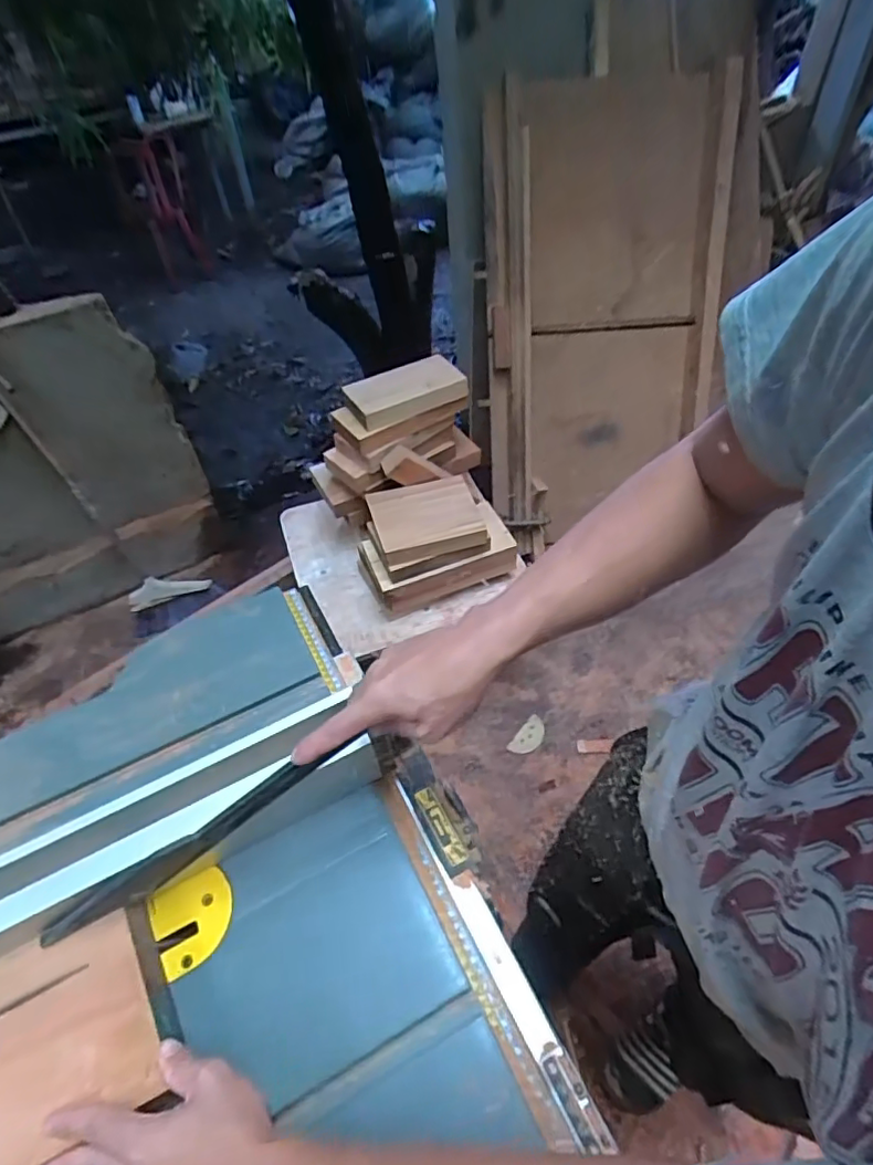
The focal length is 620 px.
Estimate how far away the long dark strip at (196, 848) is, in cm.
50.9
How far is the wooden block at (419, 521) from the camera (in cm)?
125.2
